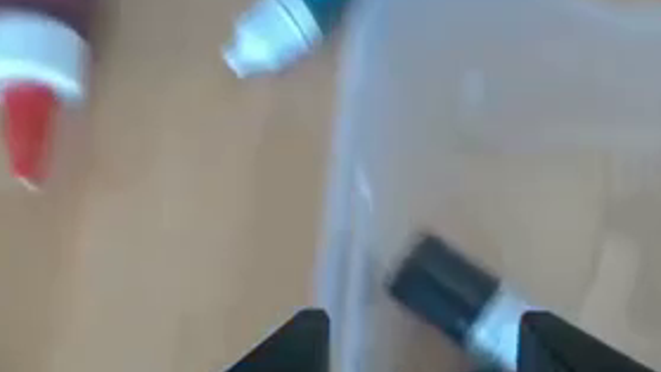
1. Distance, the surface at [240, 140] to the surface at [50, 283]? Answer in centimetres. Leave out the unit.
6
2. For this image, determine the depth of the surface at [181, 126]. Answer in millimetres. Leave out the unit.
216
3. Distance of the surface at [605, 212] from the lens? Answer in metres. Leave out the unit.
0.20
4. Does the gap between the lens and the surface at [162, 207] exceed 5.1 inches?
yes
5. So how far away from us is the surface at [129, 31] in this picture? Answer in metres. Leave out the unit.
0.22
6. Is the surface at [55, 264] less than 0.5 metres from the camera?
yes
